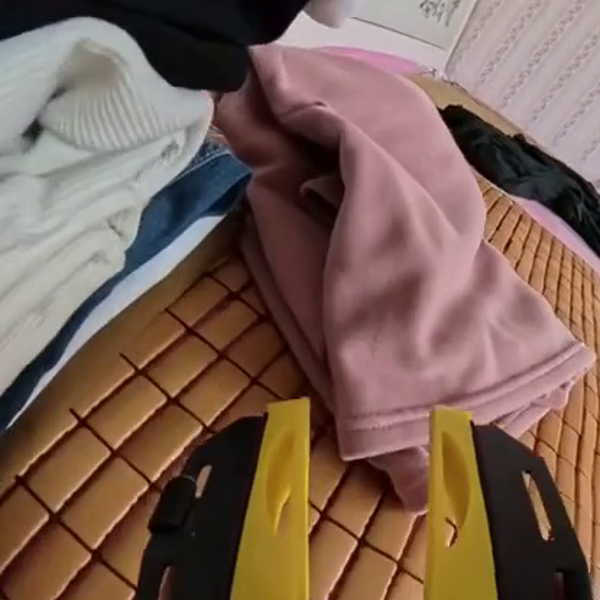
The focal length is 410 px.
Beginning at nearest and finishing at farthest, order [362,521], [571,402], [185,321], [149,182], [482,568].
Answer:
1. [482,568]
2. [149,182]
3. [362,521]
4. [185,321]
5. [571,402]

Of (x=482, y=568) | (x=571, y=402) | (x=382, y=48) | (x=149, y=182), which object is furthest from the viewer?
(x=382, y=48)

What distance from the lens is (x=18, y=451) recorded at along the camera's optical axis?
16.7 cm

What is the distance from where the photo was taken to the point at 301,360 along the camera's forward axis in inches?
10.08

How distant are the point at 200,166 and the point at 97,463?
0.16 meters

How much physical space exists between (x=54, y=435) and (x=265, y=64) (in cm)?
31.9

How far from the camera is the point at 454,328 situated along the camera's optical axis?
0.24 m

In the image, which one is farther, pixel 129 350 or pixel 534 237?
pixel 534 237

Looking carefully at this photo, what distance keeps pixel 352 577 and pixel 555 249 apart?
26.68 inches

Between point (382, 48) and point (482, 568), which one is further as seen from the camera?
point (382, 48)

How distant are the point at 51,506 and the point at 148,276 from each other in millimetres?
129

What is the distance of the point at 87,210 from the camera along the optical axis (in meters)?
0.13

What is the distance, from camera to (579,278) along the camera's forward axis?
1.946ft

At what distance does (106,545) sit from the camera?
153 mm

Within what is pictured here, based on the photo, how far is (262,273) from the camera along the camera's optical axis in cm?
29.3

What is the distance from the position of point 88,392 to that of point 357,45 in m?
1.05

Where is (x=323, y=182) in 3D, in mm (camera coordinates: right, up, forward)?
(14, 79, 276)

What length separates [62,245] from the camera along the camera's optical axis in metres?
0.12

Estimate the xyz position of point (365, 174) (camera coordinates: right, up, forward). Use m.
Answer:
(0.039, 0.082, 0.259)

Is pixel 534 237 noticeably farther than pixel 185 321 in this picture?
Yes

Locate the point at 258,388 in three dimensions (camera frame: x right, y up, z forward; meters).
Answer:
(-0.026, -0.052, 0.241)

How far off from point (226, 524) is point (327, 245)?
8.53 inches

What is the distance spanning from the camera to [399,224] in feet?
0.83
